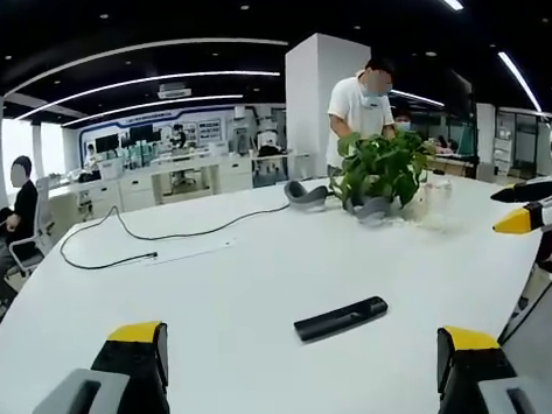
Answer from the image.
the potted plant at (381,172) behind the black remote control at (341,318) (depth) (meters):
0.4
Euclidean the black remote control at (341,318)–the potted plant at (381,172) (meters):
0.5
estimated depth of point (152,195) (meters):
2.5
point (386,334) observed depth (meters):
0.3
distant one of point (126,105), point (135,184):
point (126,105)
point (511,153) distance to camera (meters):
3.6
